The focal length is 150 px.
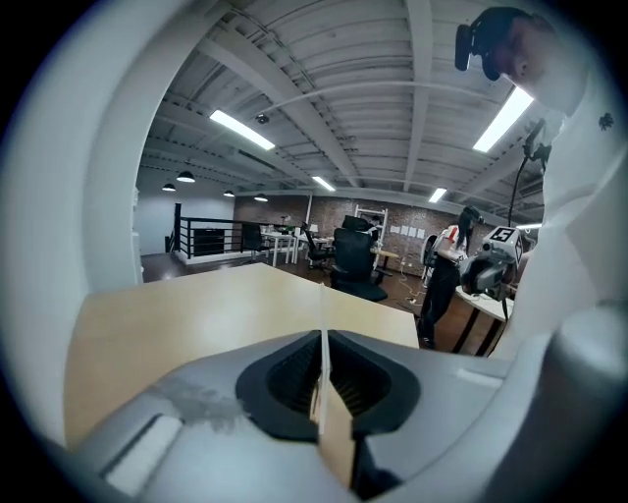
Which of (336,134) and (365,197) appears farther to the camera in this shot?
(365,197)

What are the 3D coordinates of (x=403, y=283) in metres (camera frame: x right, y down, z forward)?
(2.137, 0.703, 3.355)

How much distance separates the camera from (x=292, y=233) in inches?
152.35

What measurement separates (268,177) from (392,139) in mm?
3885

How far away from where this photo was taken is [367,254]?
1564mm

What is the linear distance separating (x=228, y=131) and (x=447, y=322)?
16.812 feet

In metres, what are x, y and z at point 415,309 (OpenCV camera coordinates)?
(1.625, 0.911, 2.126)

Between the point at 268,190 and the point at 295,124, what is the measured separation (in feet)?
10.225

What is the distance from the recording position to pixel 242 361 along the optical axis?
0.218 feet

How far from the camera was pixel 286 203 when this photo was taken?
4.945 metres

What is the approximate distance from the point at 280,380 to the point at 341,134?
3.105m

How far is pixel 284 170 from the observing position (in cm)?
382.2

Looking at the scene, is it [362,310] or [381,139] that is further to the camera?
[381,139]

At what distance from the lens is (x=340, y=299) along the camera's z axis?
676 mm

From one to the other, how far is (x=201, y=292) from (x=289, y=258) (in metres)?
3.489

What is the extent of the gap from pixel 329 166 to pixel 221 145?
278.0cm

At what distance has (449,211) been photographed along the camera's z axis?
3392 mm

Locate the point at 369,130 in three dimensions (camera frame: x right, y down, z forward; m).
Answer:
(0.849, -2.049, 1.939)

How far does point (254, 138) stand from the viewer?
1.765 meters

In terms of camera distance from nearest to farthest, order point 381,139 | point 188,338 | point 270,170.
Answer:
1. point 188,338
2. point 381,139
3. point 270,170

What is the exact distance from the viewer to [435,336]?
1.545m

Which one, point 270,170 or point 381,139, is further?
point 270,170

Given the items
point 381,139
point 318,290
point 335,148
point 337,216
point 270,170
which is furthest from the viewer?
point 337,216
